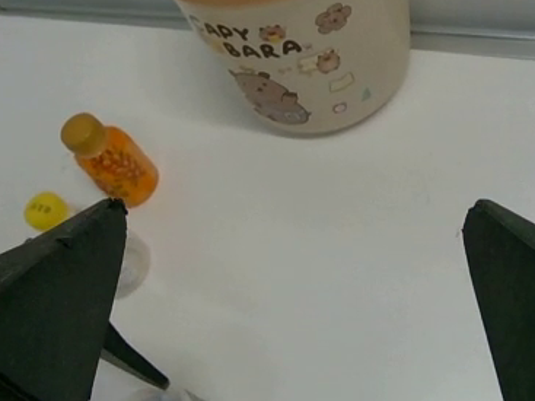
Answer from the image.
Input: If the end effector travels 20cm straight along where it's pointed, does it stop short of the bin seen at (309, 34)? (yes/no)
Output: Yes.
